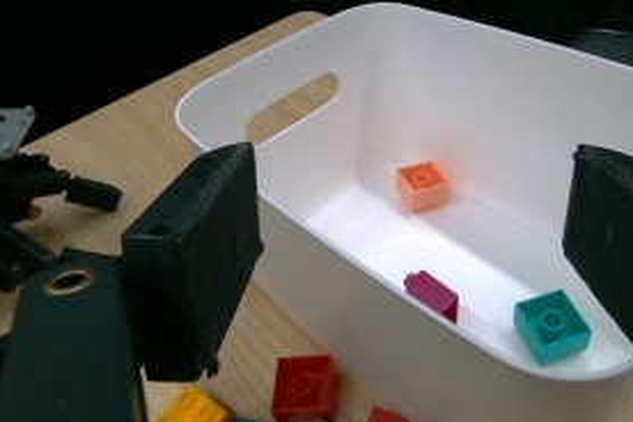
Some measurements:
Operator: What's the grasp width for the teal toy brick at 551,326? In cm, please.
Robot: 3.5 cm
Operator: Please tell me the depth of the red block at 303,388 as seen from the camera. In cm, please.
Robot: 28.3 cm
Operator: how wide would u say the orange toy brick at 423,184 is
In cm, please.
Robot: 3.8 cm
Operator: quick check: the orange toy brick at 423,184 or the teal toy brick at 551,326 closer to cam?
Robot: the teal toy brick
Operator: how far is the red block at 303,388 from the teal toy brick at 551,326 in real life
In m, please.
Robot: 0.149 m
